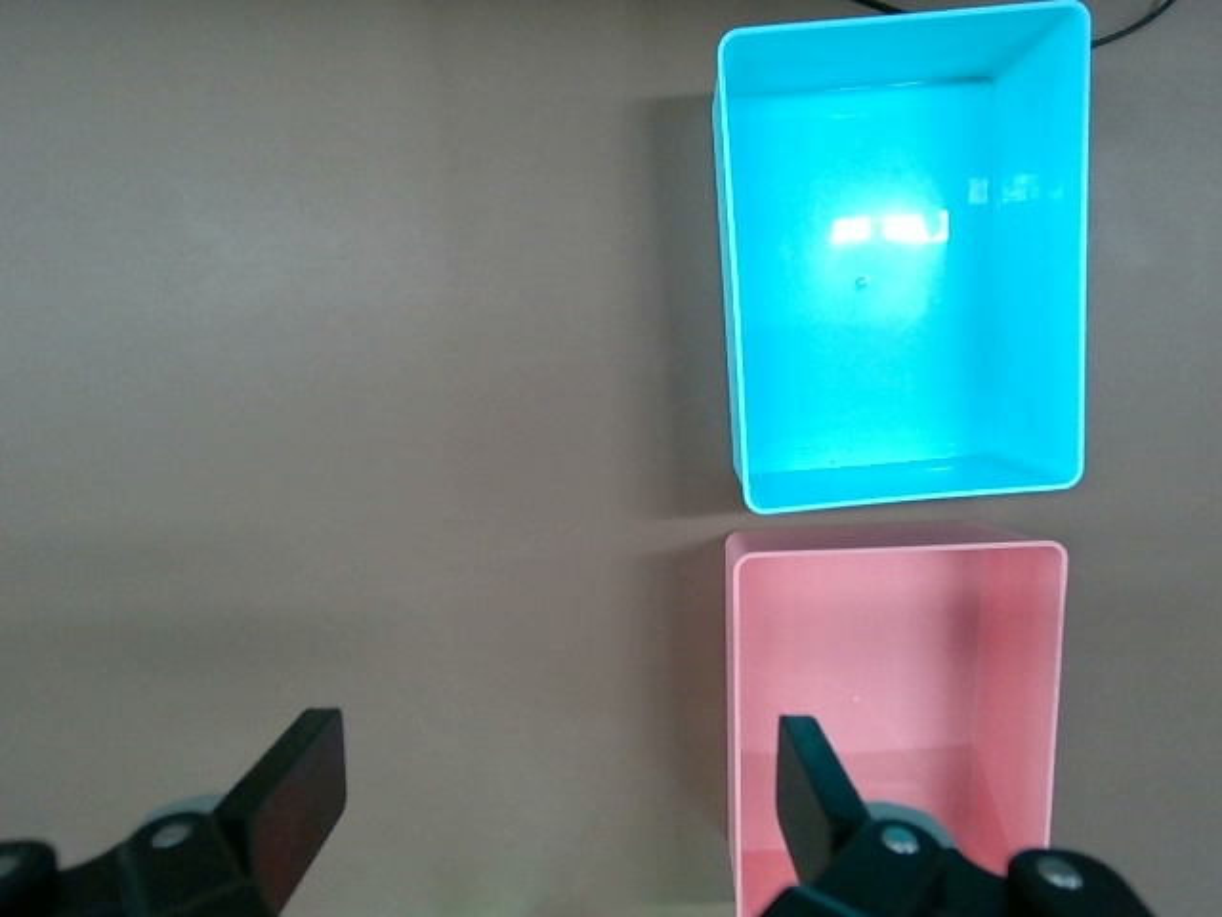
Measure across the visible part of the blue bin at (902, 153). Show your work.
Actual size ≈ 24.8 cm
Edges: (724, 268), (1084, 246)
Size in the image = √((1084 − 724)² + (268 − 246)²) = 361 px
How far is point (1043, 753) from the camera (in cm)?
56.7
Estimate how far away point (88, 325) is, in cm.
59.7
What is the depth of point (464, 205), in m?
0.585
